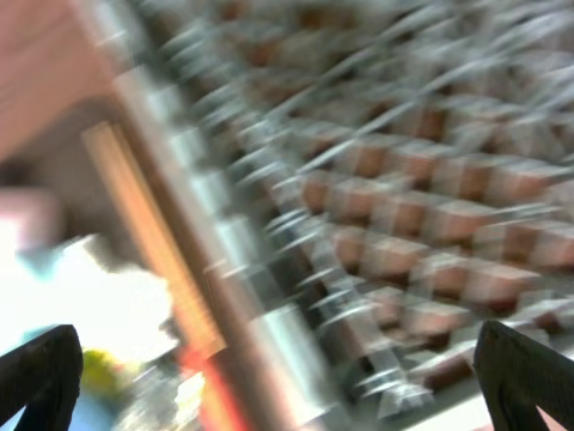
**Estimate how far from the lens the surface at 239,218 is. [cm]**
27.4 cm

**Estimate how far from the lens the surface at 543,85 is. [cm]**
27.5 cm

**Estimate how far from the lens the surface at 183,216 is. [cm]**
35.6 cm

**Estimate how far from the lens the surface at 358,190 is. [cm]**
31.2 cm

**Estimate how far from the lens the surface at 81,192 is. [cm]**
38.4 cm

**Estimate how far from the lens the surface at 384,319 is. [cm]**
30.5 cm

